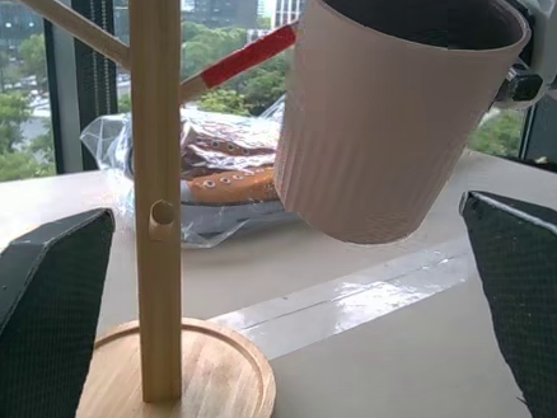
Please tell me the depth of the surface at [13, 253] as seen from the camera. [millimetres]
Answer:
69 mm
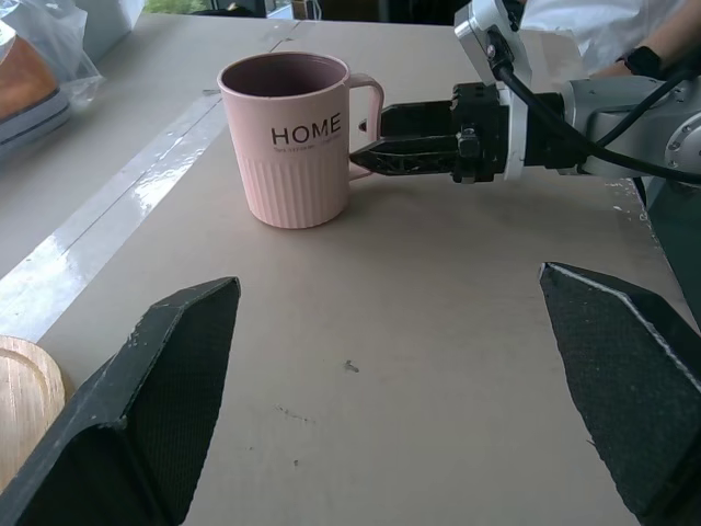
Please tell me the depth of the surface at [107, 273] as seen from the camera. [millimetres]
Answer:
284 mm
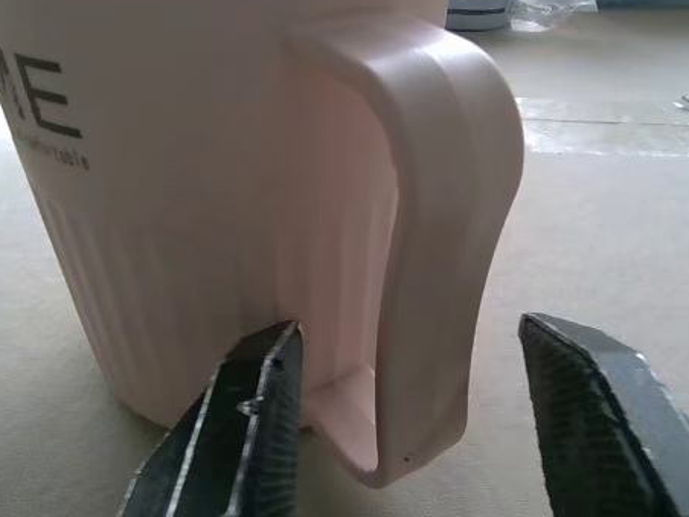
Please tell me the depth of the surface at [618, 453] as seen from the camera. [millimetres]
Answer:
64 mm
